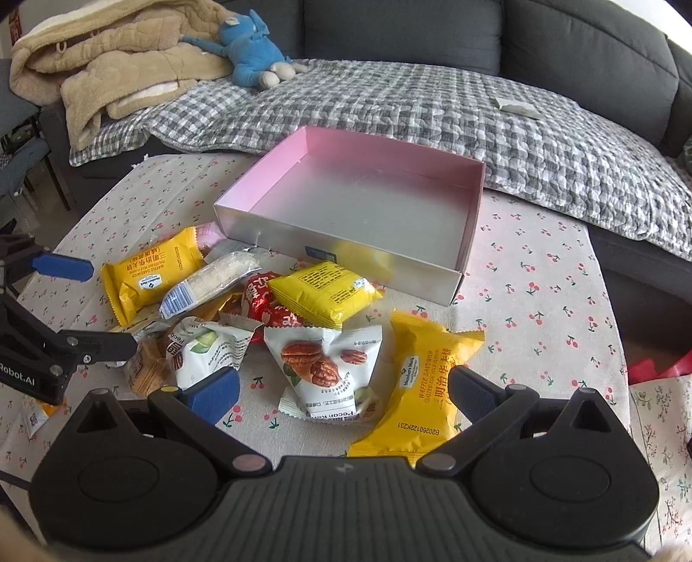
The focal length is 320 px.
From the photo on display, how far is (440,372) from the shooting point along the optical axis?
0.187 metres

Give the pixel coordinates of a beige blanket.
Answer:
[108, 56]

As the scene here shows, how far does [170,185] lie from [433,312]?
438mm

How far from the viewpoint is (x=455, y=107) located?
0.408 meters

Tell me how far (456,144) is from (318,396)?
1.207ft

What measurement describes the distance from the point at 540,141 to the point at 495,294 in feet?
0.884

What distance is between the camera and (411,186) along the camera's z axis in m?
0.382

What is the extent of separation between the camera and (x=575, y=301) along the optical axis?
271 mm

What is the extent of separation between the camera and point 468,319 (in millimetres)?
266

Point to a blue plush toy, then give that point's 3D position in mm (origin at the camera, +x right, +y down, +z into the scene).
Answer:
(251, 52), at (-229, -604, 612)

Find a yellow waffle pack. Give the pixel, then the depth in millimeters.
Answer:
(414, 384), 185 millimeters

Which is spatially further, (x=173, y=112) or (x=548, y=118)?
(x=173, y=112)

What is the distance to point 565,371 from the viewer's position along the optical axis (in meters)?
0.225

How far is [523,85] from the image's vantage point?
585mm

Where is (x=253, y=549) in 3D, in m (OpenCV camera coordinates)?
(-0.012, 0.035, 0.032)

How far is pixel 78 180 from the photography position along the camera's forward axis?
71.2 centimetres

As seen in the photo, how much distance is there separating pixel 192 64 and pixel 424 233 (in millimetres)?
799

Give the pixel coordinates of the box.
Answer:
(469,241)

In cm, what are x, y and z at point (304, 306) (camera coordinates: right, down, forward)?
(-2.7, 0.9, 22.3)

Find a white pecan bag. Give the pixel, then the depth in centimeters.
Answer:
[325, 368], 18.5 centimeters

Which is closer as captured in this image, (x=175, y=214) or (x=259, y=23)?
(x=175, y=214)

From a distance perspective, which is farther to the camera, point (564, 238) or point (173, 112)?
point (173, 112)
